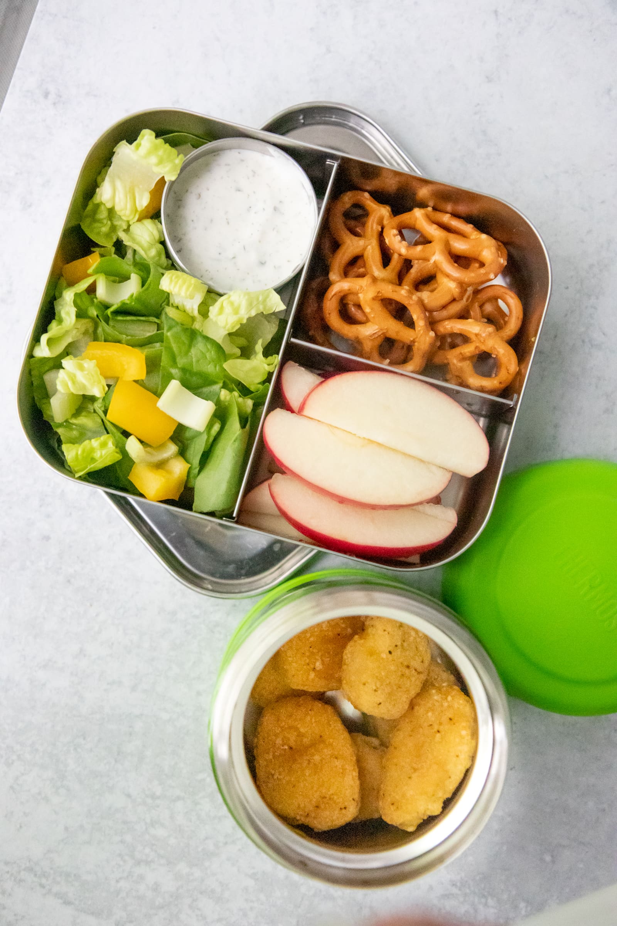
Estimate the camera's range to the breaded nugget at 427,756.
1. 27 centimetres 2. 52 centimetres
1
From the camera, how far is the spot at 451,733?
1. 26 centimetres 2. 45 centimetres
1
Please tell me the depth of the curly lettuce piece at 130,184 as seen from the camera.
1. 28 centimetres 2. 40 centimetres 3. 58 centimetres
1
